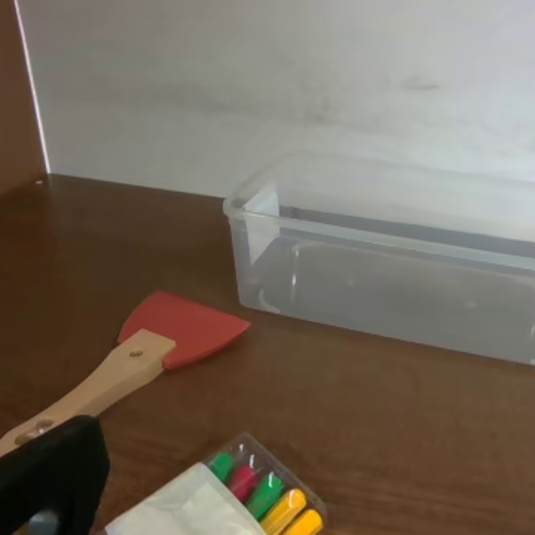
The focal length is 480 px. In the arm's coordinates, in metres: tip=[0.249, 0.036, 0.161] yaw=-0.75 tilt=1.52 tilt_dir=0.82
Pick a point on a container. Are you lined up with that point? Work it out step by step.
Container: pixel (477, 265)
Where the gripper would land if lowered vertically: below the picture
Gap right in the picture ≈ 0.105 m
Gap up in the picture ≈ 0.237 m
Picture right, in the arm's axes = (cos(yaw), sin(yaw)) = (cos(-0.75), sin(-0.75)) = (0.732, -0.682)
Picture up, in the arm's axes = (-sin(yaw), cos(yaw)) = (0.682, 0.732)
Move = gap right · picture right + gap up · picture up = 0.105 · (0.732, -0.682) + 0.237 · (0.682, 0.732) = (0.238, 0.102) m
Goal = tip + move = (0.249, 0.036) + (0.238, 0.102) = (0.487, 0.138) m
Distance to move = √(0.238² + 0.102²) = 0.259 m
Lined up (within 0.02 m)? 0.259 ≥ 0.02, so no
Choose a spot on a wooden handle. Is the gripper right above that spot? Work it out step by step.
Wooden handle: pixel (131, 366)
Where the gripper would land if lowered vertically: below the picture
Gap right in the picture ≈ -0.135 m
Gap up in the picture ≈ 0.197 m
Picture right, in the arm's axes = (cos(yaw), sin(yaw)) = (cos(-0.75), sin(-0.75)) = (0.732, -0.682)
Picture up, in the arm's axes = (-sin(yaw), cos(yaw)) = (0.682, 0.732)
Move = gap right · picture right + gap up · picture up = -0.135 · (0.732, -0.682) + 0.197 · (0.682, 0.732) = (0.036, 0.236) m
Goal = tip + move = (0.249, 0.036) + (0.036, 0.236) = (0.285, 0.272) m
Distance to move = √(0.036² + 0.236²) = 0.239 m
Lined up (within 0.02 m)? 0.239 ≥ 0.02, so no
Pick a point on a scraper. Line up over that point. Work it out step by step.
Scraper: pixel (177, 332)
Where the gripper would land if lowered vertically: below the picture
Gap right in the picture ≈ -0.115 m
Gap up in the picture ≈ 0.241 m
Picture right, in the arm's axes = (cos(yaw), sin(yaw)) = (cos(-0.75), sin(-0.75)) = (0.732, -0.682)
Picture up, in the arm's axes = (-sin(yaw), cos(yaw)) = (0.682, 0.732)
Move = gap right · picture right + gap up · picture up = -0.115 · (0.732, -0.682) + 0.241 · (0.682, 0.732) = (0.080, 0.255) m
Goal = tip + move = (0.249, 0.036) + (0.080, 0.255) = (0.329, 0.291) m
Distance to move = √(0.080² + 0.255²) = 0.267 m
Lined up already (within 0.02 m)? 0.267 ≥ 0.02, so no
